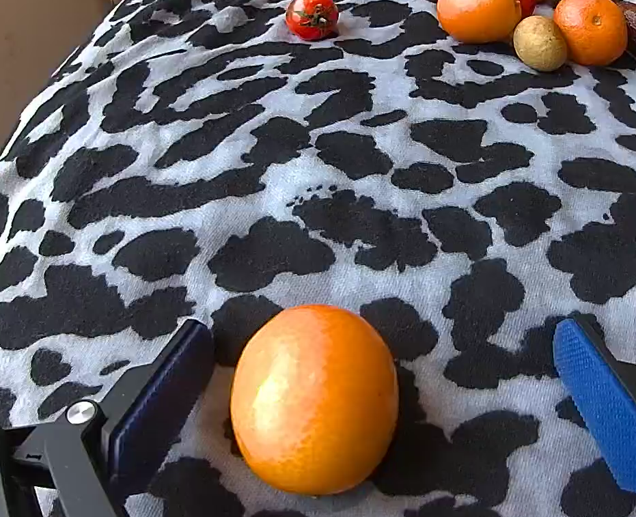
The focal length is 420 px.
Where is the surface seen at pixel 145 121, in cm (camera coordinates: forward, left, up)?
(16.5, 7.6, 5.6)

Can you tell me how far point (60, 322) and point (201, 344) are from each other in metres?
0.061

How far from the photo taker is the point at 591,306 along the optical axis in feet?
0.336

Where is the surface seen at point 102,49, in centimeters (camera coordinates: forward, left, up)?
(21.0, 13.8, 12.0)

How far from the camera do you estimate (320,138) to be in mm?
150

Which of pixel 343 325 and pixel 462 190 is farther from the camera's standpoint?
pixel 462 190

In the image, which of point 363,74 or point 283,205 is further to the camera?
point 363,74

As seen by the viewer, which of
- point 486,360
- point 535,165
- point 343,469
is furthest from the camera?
point 535,165

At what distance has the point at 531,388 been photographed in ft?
0.320

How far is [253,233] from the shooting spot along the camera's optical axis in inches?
5.25

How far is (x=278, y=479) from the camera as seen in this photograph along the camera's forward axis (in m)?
0.078

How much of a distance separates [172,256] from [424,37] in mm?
156

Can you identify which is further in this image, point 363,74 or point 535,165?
point 363,74

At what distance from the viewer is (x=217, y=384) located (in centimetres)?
11.0

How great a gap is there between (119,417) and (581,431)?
0.356 ft

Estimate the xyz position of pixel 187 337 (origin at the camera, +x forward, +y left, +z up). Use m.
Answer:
(0.103, 0.034, -0.021)

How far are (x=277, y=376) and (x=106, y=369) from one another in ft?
0.214

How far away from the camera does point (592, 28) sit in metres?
0.140

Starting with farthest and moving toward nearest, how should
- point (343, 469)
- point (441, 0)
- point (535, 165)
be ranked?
point (441, 0) → point (535, 165) → point (343, 469)

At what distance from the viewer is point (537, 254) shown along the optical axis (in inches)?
4.47

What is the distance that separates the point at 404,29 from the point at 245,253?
0.146 m

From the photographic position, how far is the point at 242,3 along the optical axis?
0.216 meters

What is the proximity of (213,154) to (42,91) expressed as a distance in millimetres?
152
